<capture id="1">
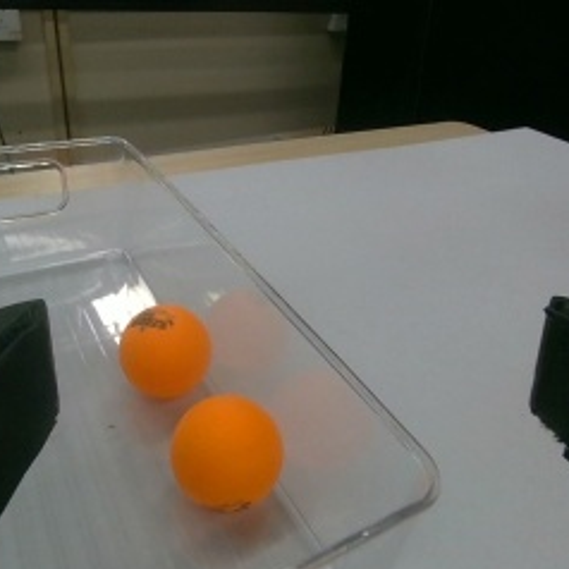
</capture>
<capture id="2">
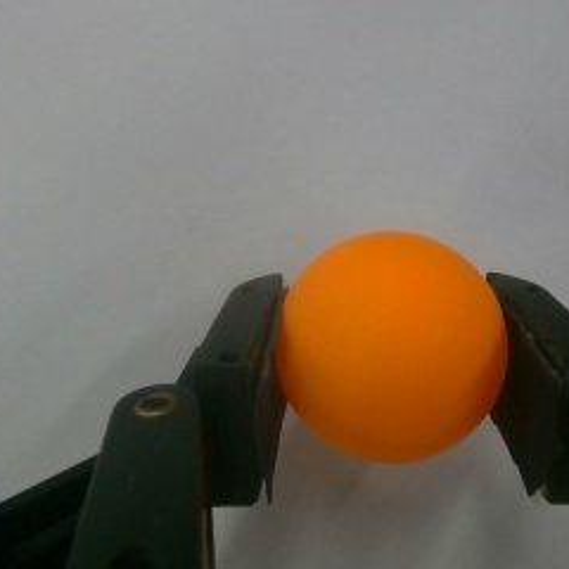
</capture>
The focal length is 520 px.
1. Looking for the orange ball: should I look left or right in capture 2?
right
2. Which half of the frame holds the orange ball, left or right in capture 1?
left
